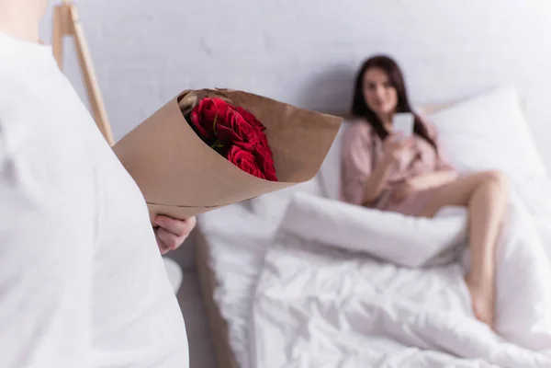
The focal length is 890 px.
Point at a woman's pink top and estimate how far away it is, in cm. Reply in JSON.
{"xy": [372, 156], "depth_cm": 321.2}
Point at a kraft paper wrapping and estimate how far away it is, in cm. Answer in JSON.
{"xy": [209, 172], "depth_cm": 165.2}
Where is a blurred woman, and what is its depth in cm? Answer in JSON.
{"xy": [417, 174], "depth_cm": 319.5}
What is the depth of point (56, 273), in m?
1.38
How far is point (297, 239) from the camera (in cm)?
278.5
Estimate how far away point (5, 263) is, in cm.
136.1
